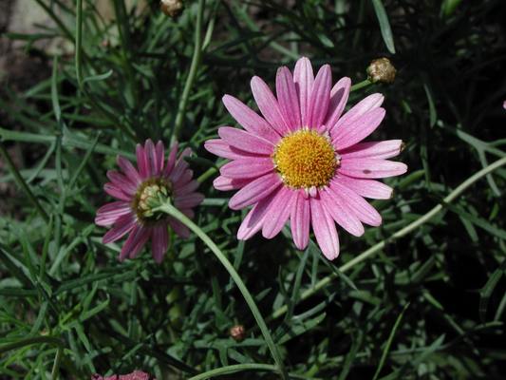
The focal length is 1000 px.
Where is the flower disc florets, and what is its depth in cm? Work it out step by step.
Pixel: (305, 160)
Endpoints: (274, 152), (336, 166)
Size in pixels = √((336 - 274)² + (166 - 152)²) = 64 px
True size ≈ 1.7 cm
Depth = focal length × true size / size in pixels = 1000 × 1.7 / 64 = 26.6 cm
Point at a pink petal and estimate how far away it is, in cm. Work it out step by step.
Pixel: (304, 85)
Endpoints: (303, 57), (306, 125)
Size in pixels = √((306 - 303)² + (125 - 57)²) = 68 px
True size ≈ 1.8 cm
Depth = focal length × true size / size in pixels = 1000 × 1.8 / 68 = 26.5 cm
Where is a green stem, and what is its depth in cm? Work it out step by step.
Pixel: (234, 276)
Endpoints: (168, 202), (286, 377)
Size in pixels = √((286 - 168)² + (377 - 202)²) = 211 px
True size ≈ 5.0 cm
Depth = focal length × true size / size in pixels = 1000 × 5.0 / 211 = 23.7 cm
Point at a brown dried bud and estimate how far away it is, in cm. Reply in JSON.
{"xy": [382, 70], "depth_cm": 25.6}
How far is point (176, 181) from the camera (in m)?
0.278
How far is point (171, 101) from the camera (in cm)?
33.5
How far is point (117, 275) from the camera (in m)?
0.293
